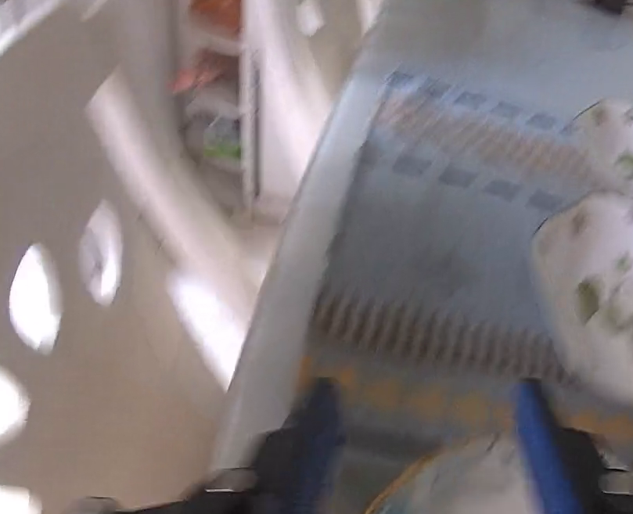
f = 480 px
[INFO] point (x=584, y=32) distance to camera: 647 millimeters
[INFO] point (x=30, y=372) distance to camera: 225 millimeters
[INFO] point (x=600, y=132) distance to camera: 429 millimeters
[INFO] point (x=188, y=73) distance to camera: 1067 millimeters
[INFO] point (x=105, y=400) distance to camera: 277 millimeters
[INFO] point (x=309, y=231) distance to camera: 340 millimeters
